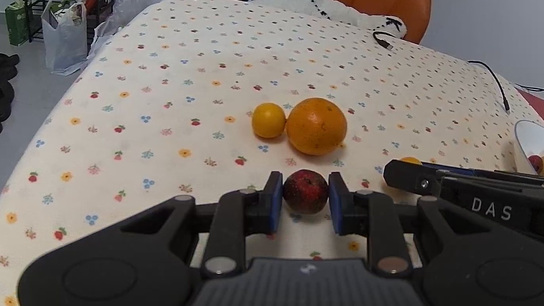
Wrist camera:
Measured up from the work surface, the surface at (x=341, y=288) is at 90 mm.
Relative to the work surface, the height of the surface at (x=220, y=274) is 79 mm.
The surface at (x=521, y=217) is 87 mm above the work surface.
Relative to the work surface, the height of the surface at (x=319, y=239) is 0 mm.
